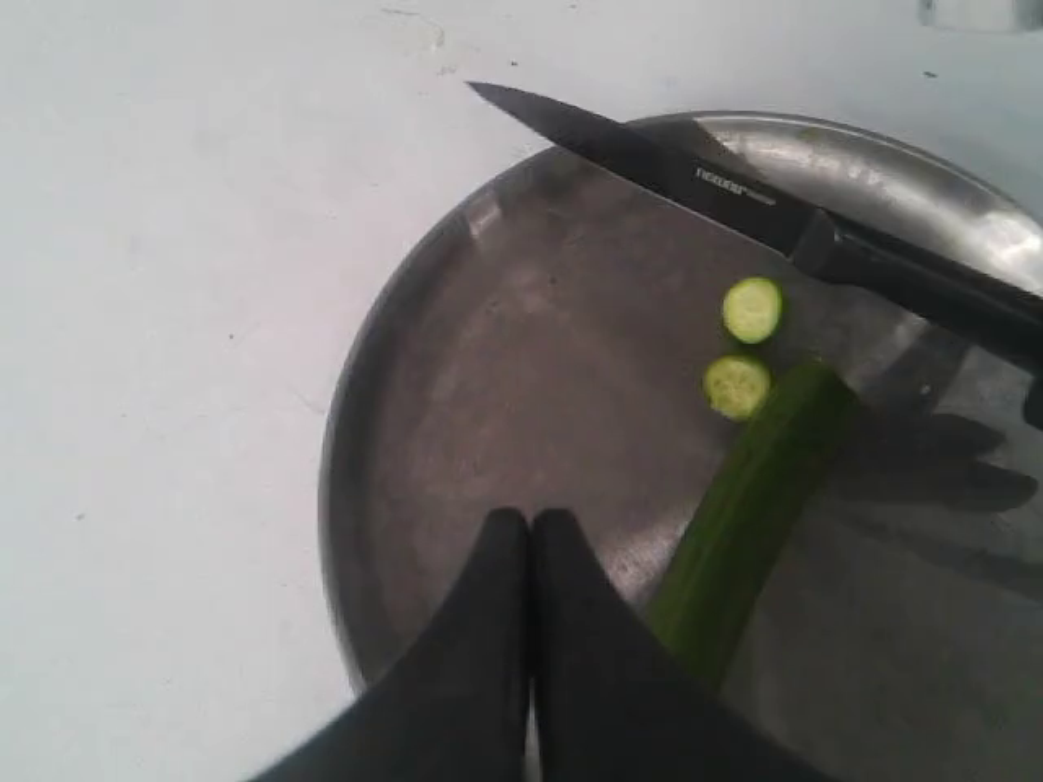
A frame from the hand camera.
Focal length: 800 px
Tell me how wide the cut green slice at (752, 310) is. Answer in a sentence. Answer: The span of the cut green slice at (752, 310) from edge to edge is 1.8 centimetres.
What is the depth value of the cut green slice at (752, 310)? Answer in a sentence. Answer: Judging by eye, the cut green slice at (752, 310) is 26.3 centimetres from the camera.
Tell me how far into the scene the plate at (533, 349) sits, measured from the camera. Answer in a sentence. Answer: From the lens, the plate at (533, 349) is about 27.2 centimetres away.
